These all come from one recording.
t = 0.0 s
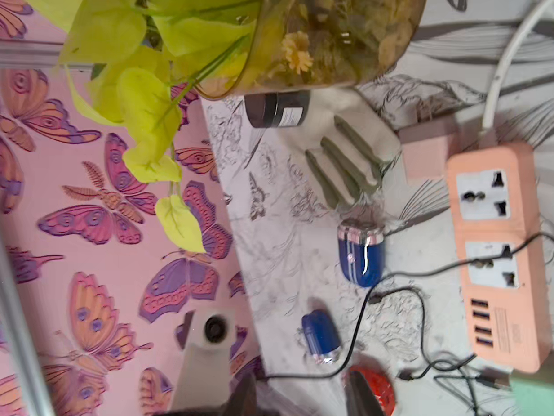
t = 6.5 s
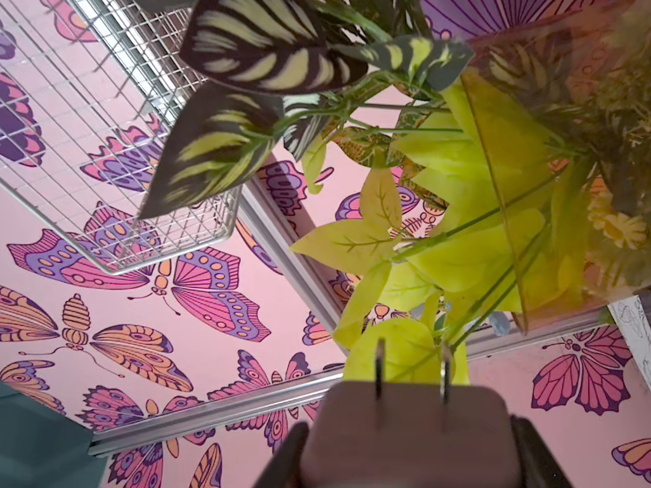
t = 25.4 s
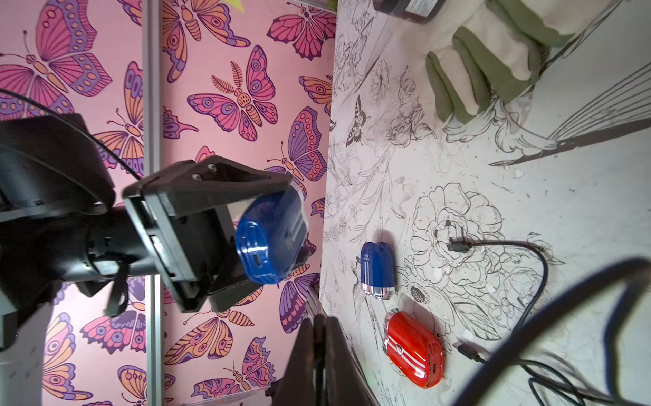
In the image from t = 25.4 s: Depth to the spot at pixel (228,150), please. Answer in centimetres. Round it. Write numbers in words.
fifty-eight centimetres
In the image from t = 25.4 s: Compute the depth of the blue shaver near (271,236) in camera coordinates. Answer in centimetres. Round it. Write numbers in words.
fourteen centimetres
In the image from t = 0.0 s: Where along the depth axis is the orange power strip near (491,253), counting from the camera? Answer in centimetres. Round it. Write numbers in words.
twenty-one centimetres
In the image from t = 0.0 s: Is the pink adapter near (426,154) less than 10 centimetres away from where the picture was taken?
no
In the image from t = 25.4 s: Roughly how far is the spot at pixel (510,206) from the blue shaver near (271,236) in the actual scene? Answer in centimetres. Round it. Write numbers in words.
nineteen centimetres
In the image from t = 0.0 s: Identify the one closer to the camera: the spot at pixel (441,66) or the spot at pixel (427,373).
the spot at pixel (441,66)
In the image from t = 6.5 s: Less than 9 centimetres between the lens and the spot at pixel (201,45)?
no
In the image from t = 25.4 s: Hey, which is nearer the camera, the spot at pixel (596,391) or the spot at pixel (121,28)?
the spot at pixel (596,391)
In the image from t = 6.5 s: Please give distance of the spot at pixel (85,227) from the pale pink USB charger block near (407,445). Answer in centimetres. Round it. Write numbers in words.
fifty-seven centimetres
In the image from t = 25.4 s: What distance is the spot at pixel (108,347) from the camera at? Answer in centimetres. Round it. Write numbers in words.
fifty-four centimetres
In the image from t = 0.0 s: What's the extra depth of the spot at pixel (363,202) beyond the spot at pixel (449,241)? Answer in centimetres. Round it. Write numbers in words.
eight centimetres
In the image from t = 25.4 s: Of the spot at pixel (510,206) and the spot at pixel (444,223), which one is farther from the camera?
the spot at pixel (444,223)
